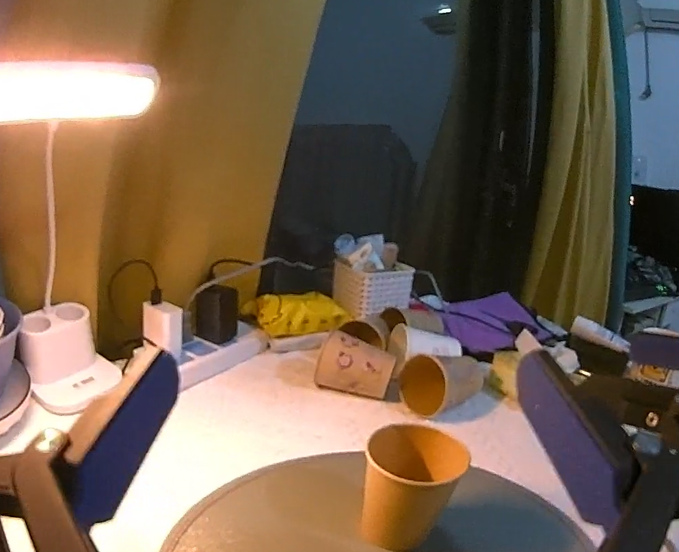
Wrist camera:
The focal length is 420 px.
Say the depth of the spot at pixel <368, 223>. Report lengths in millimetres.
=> Approx. 1052 millimetres.
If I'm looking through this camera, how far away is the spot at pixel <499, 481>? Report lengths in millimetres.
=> Approx. 336 millimetres.
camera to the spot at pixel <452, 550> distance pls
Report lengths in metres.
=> Approx. 0.254 metres.
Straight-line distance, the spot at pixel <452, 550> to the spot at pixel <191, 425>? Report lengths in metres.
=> Approx. 0.265 metres.
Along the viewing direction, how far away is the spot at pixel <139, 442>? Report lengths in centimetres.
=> Approx. 8.8 centimetres.
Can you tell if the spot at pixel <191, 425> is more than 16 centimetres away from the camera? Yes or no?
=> Yes.
